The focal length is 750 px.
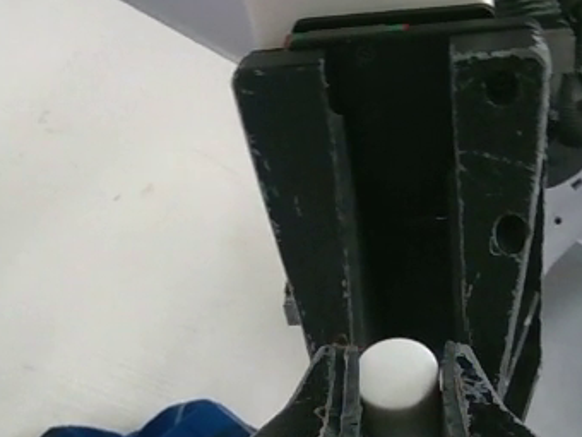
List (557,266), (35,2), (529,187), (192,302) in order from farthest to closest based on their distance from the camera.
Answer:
1. (557,266)
2. (35,2)
3. (192,302)
4. (529,187)

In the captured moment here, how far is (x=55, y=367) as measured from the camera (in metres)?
0.478

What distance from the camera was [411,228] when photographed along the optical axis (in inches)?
7.74

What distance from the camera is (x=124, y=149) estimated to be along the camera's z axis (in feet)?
2.014

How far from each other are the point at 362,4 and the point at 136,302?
1.254ft

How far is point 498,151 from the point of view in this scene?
164 mm

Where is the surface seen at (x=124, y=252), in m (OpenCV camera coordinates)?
(-0.115, 0.025, 0.551)

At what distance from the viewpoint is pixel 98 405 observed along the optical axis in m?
0.472

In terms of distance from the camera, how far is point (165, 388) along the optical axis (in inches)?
19.49

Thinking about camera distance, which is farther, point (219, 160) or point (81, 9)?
point (81, 9)

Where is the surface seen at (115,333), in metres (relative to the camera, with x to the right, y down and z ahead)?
(-0.113, 0.076, 0.508)

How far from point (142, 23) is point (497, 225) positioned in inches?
24.01

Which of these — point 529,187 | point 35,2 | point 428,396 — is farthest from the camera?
point 35,2

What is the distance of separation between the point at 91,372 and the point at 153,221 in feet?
0.442

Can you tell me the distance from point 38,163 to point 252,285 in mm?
175

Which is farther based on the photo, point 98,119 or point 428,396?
point 98,119

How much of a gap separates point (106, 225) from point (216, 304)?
0.315 feet

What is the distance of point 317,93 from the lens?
170 mm

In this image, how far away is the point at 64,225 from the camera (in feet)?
1.799

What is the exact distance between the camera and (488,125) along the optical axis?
0.163 meters

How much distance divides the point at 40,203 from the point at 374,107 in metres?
0.418

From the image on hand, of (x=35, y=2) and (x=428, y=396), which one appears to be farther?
(x=35, y=2)

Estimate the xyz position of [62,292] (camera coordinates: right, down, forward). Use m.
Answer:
(-0.147, 0.049, 0.514)
